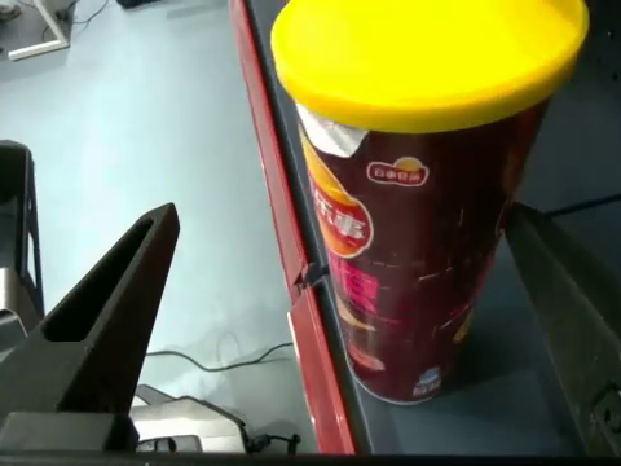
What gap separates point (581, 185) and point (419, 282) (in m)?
0.251

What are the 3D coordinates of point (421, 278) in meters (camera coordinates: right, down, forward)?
(0.035, 0.015, 0.134)

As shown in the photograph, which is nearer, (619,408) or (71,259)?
(619,408)

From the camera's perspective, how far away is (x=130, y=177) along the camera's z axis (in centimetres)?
157.8

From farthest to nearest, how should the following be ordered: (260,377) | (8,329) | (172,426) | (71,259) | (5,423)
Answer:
(71,259)
(260,377)
(172,426)
(8,329)
(5,423)

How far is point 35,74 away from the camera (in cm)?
207.5

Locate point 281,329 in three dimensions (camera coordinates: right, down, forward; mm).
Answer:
(-80, 272, 1189)

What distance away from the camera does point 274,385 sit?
1118mm

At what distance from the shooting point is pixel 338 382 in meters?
0.256

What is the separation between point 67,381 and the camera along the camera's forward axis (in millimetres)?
70

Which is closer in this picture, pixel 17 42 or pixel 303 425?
pixel 303 425

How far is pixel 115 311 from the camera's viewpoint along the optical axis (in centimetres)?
8.5

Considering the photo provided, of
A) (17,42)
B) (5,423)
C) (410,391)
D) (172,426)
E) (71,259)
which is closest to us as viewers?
(5,423)

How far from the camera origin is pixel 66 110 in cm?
187.0

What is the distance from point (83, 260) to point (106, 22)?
1.506m

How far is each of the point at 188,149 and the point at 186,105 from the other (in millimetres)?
260

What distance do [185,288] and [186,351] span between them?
0.201 metres

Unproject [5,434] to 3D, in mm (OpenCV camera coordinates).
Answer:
(-44, 29, 61)

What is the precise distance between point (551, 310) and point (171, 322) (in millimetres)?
1261

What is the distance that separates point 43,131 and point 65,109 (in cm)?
14.0

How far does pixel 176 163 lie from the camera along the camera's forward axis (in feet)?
5.185

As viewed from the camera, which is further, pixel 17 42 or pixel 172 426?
pixel 17 42

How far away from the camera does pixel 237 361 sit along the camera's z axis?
1159mm
